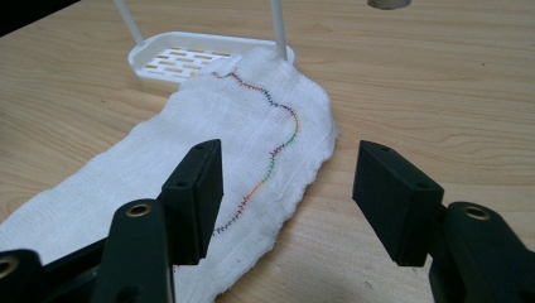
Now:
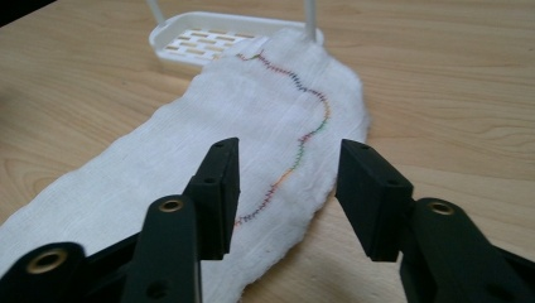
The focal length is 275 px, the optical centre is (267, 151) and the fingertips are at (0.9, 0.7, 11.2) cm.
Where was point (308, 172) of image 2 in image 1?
[278, 183]
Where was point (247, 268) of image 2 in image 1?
[219, 278]
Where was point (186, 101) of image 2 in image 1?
[163, 118]
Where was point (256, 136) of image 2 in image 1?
[230, 151]
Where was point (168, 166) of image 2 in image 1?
[144, 181]
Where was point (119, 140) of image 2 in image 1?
[96, 158]
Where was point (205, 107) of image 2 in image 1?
[181, 124]
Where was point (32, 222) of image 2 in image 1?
[4, 243]
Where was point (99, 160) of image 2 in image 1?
[75, 178]
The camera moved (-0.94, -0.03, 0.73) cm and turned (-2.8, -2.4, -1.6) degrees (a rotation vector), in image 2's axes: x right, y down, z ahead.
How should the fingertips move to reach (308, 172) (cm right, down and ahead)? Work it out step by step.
Same point in image 1: (278, 183)
Lens distortion: small
With the camera's turn undone = (278, 183) rotated by (2.8, 2.4, 1.6) degrees = (289, 170)
Parallax in x = 289 - 308 = -19 px
Pixels from centre = 289 - 267 = 22 px
Depth = (focal length * move right - pixels from centre * move ahead) / parallax = (275 * (-0.94) - 22 * 0.73) / (-19) = (-258.5 - 16.06) / (-19) = -274.56 / (-19) = 14.5 cm
Right of the camera = (x - centre x) * depth / focal length = (308 - 267) * 14.5 / 275 = 2.2 cm
Down from the camera = (y - centre y) * depth / focal length = (172 - 151) * 14.5 / 275 = 1.1 cm
From the fingertips = (right, down, depth) - fingertips = (2.2, 1.1, 14.5) - (0.9, 0.7, 11.2) = (1.3, 0.4, 3.3) cm
Would the fingertips close on that exact spot? no
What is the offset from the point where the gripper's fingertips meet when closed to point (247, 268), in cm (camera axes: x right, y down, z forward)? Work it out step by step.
Same point in image 1: (219, 278)
Lens distortion: small
With the camera's turn undone = (219, 278) rotated by (2.8, 2.4, 1.6) degrees = (228, 260)
Parallax in x = 228 - 247 = -19 px
Pixels from centre = 228 - 267 = -39 px
Depth = (focal length * move right - pixels from centre * move ahead) / parallax = (275 * (-0.94) - (-39) * 0.73) / (-19) = (-258.5 - (-28.47)) / (-19) = -230.03 / (-19) = 12.1 cm
Right of the camera = (x - centre x) * depth / focal length = (247 - 267) * 12.1 / 275 = -0.9 cm
Down from the camera = (y - centre y) * depth / focal length = (268 - 151) * 12.1 / 275 = 5.1 cm
From the fingertips = (right, down, depth) - fingertips = (-0.9, 5.1, 12.1) - (0.9, 0.7, 11.2) = (-1.8, 4.4, 0.9) cm
Would the fingertips close on that exact spot? no
